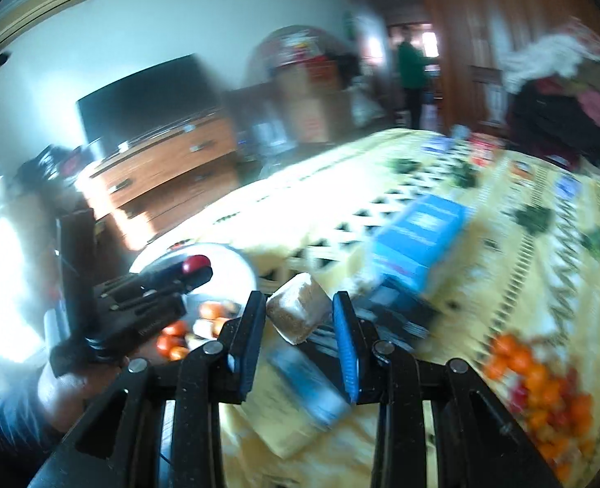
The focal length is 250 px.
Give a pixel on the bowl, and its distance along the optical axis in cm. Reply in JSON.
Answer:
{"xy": [242, 266], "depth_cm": 41.6}

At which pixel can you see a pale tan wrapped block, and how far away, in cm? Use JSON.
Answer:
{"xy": [299, 311], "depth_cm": 11.3}

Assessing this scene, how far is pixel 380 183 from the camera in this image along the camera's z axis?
2.418 feet

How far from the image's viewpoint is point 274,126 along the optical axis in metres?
1.638

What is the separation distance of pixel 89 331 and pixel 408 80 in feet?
9.439

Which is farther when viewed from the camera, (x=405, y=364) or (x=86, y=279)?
(x=86, y=279)

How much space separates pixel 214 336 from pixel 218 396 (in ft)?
1.108

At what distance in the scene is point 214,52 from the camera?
133.7cm

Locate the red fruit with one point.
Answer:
(194, 263)

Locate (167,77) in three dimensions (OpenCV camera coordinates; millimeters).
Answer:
(-821, -1042, 1162)

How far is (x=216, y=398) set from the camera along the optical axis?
0.064 meters

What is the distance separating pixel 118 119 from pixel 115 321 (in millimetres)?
1449

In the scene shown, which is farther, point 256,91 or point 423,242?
point 256,91

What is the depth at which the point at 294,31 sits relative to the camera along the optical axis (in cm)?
145.6

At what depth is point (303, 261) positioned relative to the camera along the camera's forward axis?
1.684 feet

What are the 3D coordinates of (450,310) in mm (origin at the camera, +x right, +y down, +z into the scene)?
(245, 109, 349)

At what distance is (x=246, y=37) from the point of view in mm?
1404

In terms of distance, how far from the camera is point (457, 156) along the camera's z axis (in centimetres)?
82.0

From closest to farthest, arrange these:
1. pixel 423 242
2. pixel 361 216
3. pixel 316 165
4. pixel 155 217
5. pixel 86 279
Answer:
pixel 86 279 → pixel 423 242 → pixel 361 216 → pixel 316 165 → pixel 155 217

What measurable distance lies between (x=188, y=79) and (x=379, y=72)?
175.4 centimetres
